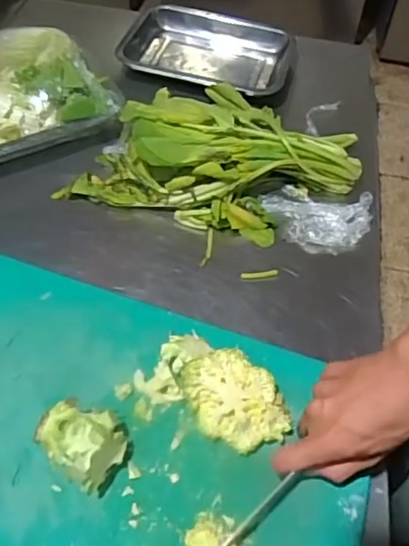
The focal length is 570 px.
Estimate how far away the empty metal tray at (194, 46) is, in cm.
89.8
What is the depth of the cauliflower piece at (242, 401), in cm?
51.0
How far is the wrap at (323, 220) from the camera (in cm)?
70.4
